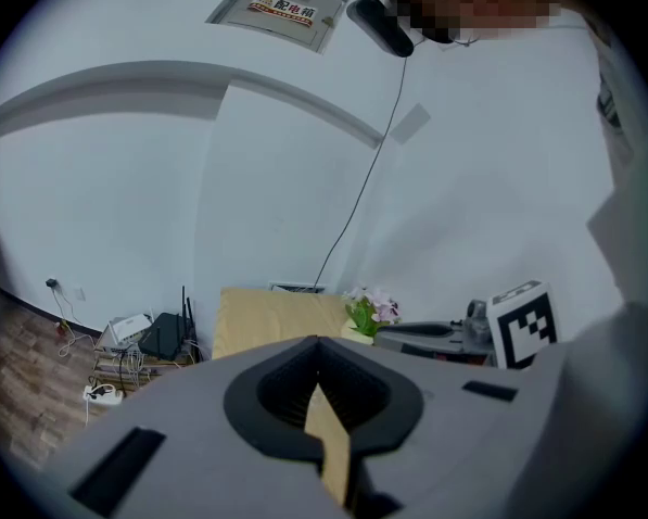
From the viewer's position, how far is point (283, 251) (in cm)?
70.2

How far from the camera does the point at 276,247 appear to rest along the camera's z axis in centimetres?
68.0

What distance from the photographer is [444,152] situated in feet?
1.599

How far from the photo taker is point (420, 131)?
56.4 cm

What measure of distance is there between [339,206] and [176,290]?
892 mm

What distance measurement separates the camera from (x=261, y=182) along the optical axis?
1.799ft

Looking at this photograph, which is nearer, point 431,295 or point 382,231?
point 431,295

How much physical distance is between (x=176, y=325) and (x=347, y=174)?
1.062m

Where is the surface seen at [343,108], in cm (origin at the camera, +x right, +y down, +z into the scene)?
(8.2, -58.3, 49.3)

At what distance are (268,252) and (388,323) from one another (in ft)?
1.728

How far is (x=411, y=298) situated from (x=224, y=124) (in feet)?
3.067

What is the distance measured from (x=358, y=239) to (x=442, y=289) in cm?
42.6

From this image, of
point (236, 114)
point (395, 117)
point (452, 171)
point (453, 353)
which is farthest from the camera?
point (395, 117)

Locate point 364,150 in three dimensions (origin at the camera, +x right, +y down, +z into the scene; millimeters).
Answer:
(188, -497, 656)

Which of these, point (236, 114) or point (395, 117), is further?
point (395, 117)

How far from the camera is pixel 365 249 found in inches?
32.21

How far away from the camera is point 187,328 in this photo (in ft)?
1.925

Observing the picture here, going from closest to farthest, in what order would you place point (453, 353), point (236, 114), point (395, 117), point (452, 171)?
point (453, 353) → point (236, 114) → point (452, 171) → point (395, 117)

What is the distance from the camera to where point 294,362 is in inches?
3.07

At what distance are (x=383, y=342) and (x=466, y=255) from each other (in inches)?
18.84

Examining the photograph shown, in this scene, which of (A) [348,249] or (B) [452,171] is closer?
(B) [452,171]

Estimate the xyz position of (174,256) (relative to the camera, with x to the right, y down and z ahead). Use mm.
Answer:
(-671, -9, 575)

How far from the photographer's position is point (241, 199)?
54.2cm
